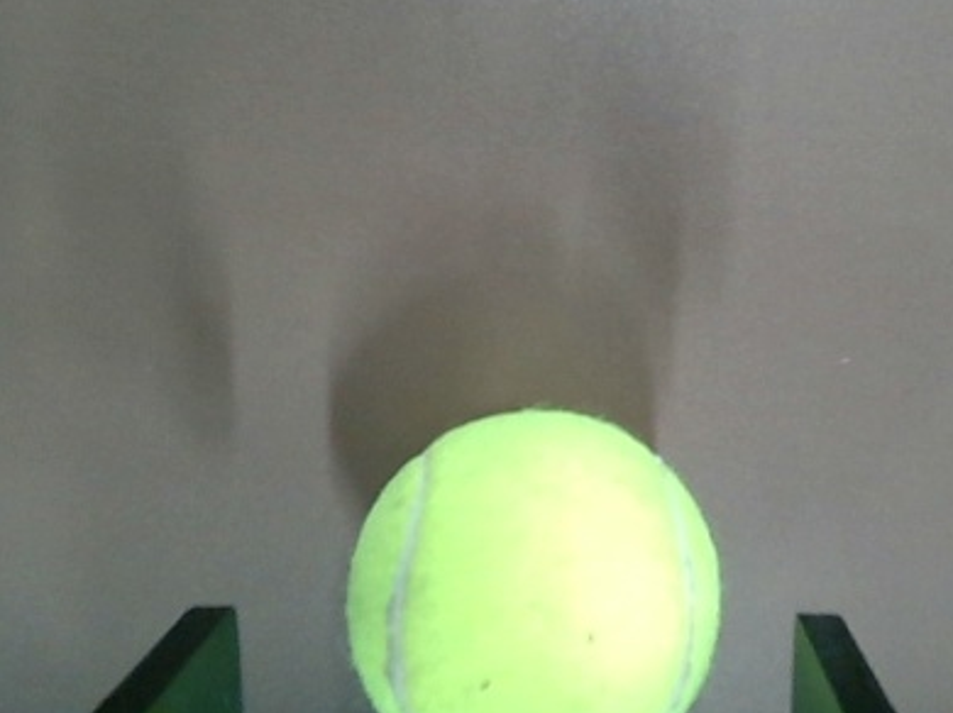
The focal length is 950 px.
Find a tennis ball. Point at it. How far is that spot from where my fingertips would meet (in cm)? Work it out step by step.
Where the fingertips would meet: pixel (525, 636), depth ≈ 16.4 cm
Tennis ball: pixel (536, 562), depth ≈ 14.2 cm
Ahead = object depth − fingertip depth = 14.2 − 16.4 = -2.2 cm
Right of the fingertips ≈ 0.3 cm
Down from the fingertips ≈ -1.9 cm
Straight-line distance = √(ahead² + right² + down²) = √((-2.2)² + 0.3² + (-1.9)²) = 2.9 cm
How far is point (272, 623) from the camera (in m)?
0.20
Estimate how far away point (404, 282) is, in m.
0.19
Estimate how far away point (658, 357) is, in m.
0.20
